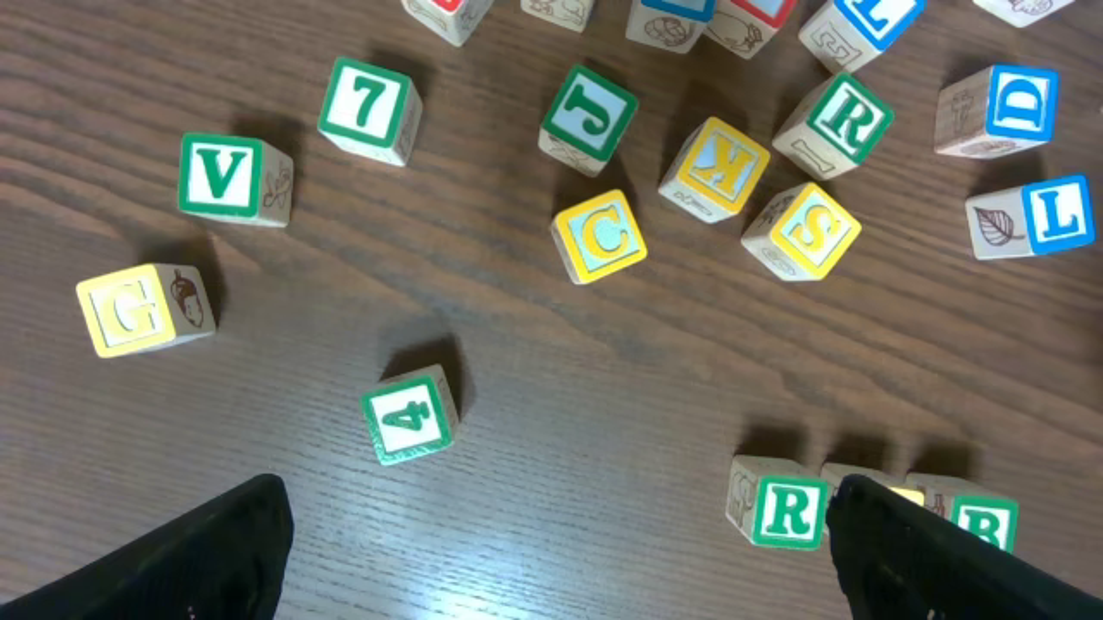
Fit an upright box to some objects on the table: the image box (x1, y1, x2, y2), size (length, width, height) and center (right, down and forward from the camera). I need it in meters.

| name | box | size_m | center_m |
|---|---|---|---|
| wooden alphabet block | [76, 264, 215, 358] | [0.035, 0.032, 0.032] | [-0.159, 0.000, 0.226] |
| wooden alphabet block | [178, 133, 293, 227] | [0.034, 0.032, 0.031] | [-0.125, -0.050, 0.227] |
| wooden alphabet block | [319, 59, 422, 167] | [0.034, 0.033, 0.032] | [-0.071, -0.077, 0.230] |
| wooden alphabet block | [658, 117, 770, 224] | [0.035, 0.033, 0.031] | [0.066, -0.057, 0.239] |
| wooden alphabet block | [741, 183, 862, 281] | [0.035, 0.035, 0.031] | [0.103, -0.032, 0.242] |
| wooden alphabet block | [934, 65, 1060, 158] | [0.035, 0.034, 0.031] | [0.195, -0.085, 0.247] |
| wooden alphabet block | [965, 176, 1096, 260] | [0.034, 0.030, 0.031] | [0.212, -0.040, 0.249] |

